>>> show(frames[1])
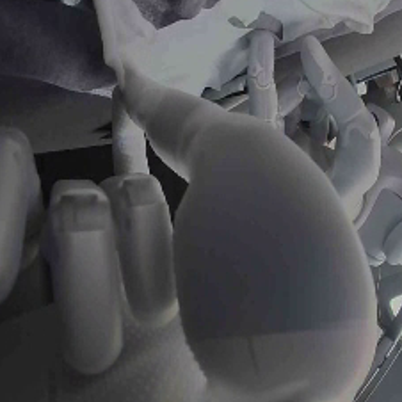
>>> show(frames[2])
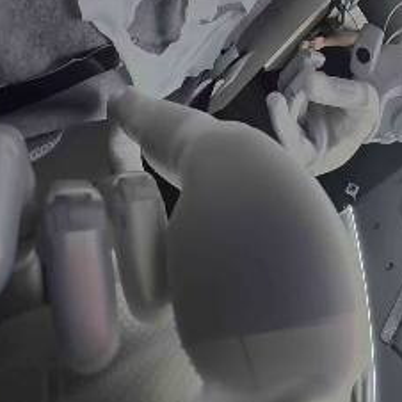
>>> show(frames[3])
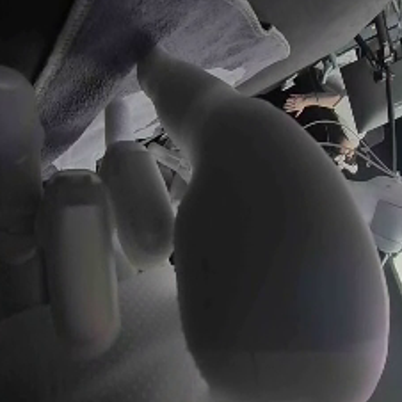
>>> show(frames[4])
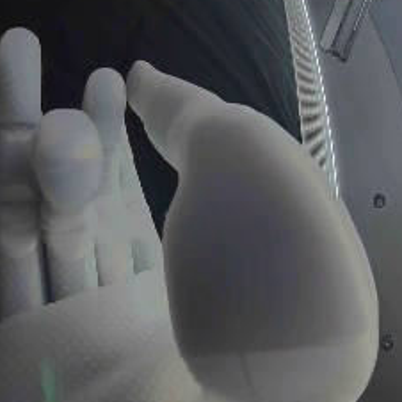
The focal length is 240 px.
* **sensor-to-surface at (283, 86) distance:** 1.588 metres.
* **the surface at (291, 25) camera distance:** 1.947 metres.
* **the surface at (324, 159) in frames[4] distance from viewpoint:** 1.532 metres.
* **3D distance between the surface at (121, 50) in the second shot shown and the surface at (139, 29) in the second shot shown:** 0.014 metres.
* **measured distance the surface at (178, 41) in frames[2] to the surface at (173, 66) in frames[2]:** 0.021 metres.
